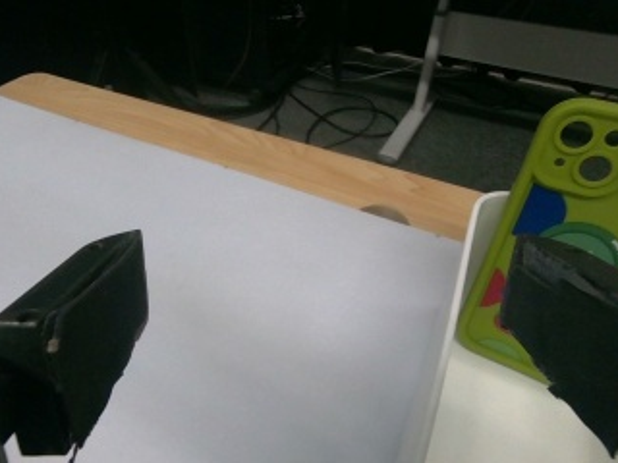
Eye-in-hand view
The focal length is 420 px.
the bare table at pixel <259, 280> depth from viewpoint (m)	0.30
sensor-to-surface at <311, 120> distance (m)	1.67
distance camera to the surface at <14, 120> (m)	0.45
